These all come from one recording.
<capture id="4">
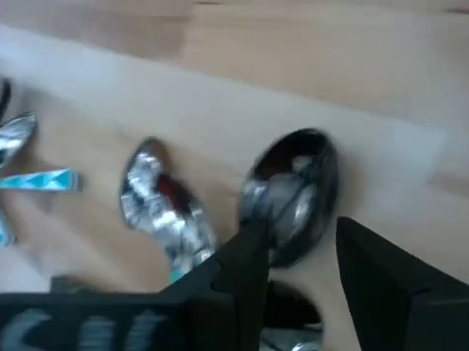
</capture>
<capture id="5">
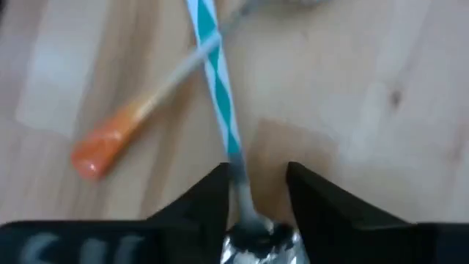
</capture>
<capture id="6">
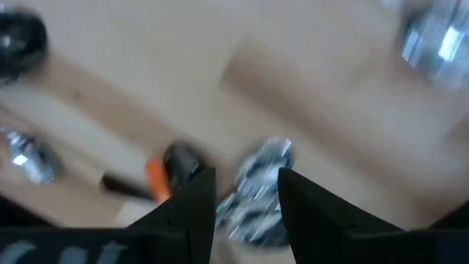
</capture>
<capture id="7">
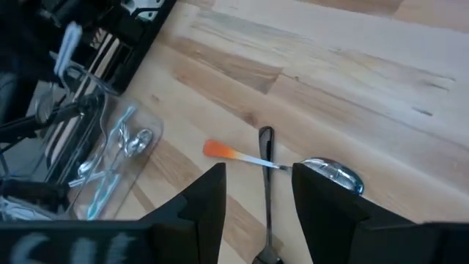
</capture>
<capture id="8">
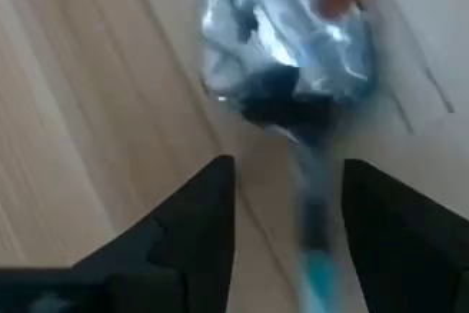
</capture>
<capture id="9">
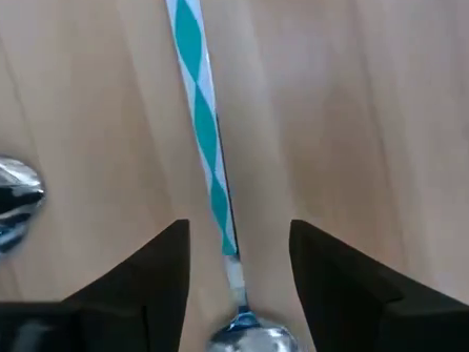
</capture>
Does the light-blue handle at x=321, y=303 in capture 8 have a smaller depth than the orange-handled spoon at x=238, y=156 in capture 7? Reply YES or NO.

YES.

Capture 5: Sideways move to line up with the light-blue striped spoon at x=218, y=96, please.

Left 18 millimetres.

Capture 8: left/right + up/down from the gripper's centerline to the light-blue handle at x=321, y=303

Right 6 millimetres / down 24 millimetres.

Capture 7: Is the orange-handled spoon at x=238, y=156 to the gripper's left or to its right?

Left.

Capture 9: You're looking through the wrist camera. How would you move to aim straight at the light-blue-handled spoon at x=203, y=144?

Left 13 millimetres / up 24 millimetres.

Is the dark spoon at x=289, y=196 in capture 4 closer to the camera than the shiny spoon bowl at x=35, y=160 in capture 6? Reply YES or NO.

YES.

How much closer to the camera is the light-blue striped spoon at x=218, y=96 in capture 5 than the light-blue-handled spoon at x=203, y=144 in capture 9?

27 millimetres.

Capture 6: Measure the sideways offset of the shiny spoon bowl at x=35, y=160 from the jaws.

Left 182 millimetres.

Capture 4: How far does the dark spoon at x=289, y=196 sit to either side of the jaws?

Left 4 millimetres.

